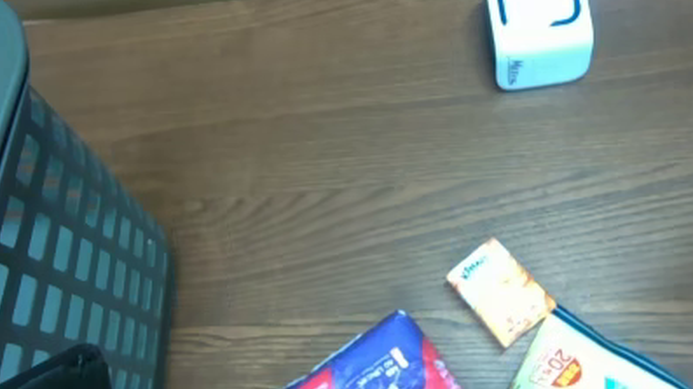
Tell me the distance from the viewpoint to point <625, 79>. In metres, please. 0.525m
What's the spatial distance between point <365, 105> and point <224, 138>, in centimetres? 14.9cm
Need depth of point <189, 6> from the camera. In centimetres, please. 68.0cm
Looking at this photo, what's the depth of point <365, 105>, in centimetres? 57.5cm
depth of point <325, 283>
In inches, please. 20.1in
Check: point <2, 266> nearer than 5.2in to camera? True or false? false
